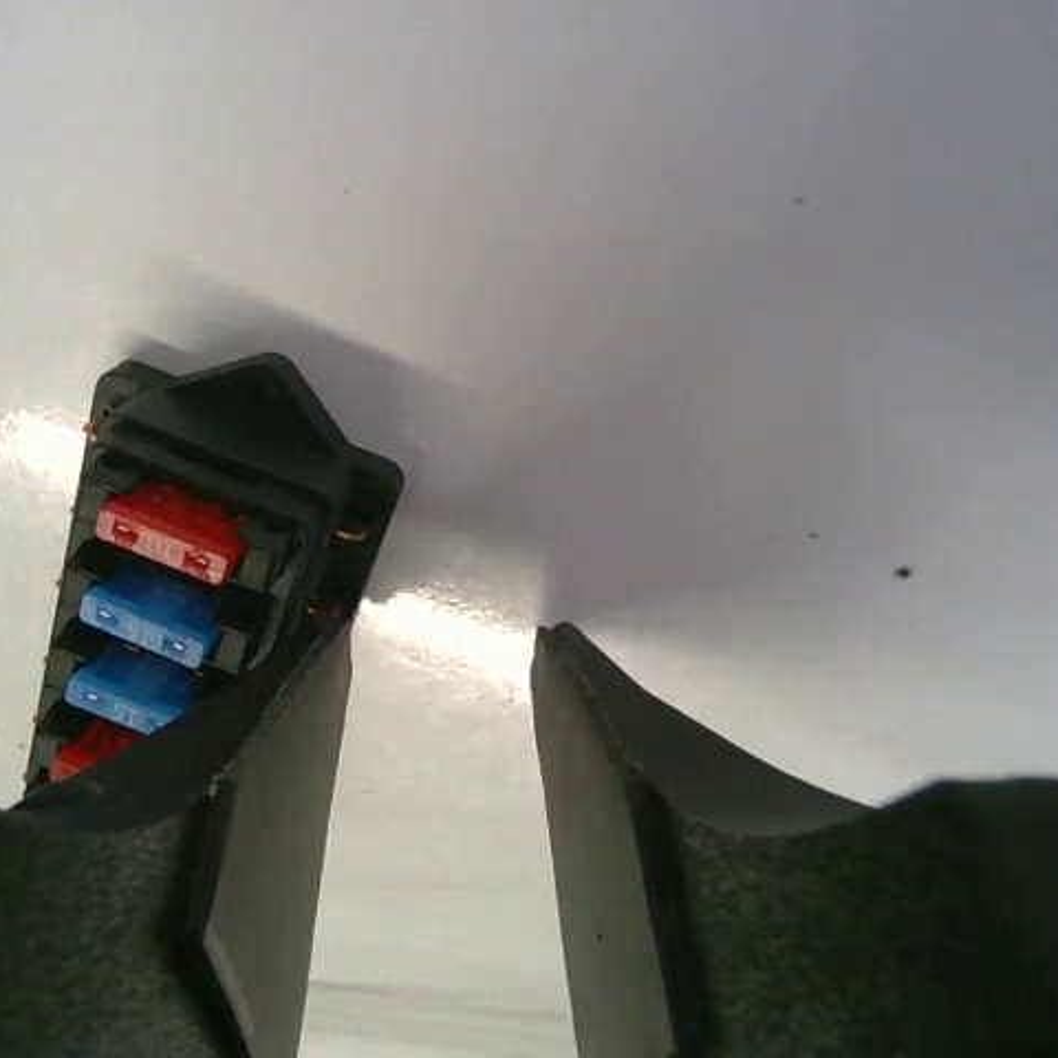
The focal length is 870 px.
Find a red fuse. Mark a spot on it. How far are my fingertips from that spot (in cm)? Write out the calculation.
Where the fingertips would meet: at (423, 639), depth: about 14.9 cm
Red fuse: at (177, 530), depth: about 12.0 cm
Forward = object depth - fingertip depth = 12.0 - 14.9 = -2.9 cm
Right of the fingertips: about -3.3 cm
Down from the fingertips: about -1.9 cm
Distance = sqrt(forward^2 + right^2 + down^2) = sqrt((-2.9)^2 + (-3.3)^2 + (-1.9)^2) = 4.8 cm
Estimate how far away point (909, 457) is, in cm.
13.6
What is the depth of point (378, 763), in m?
0.175
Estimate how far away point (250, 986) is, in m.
0.079
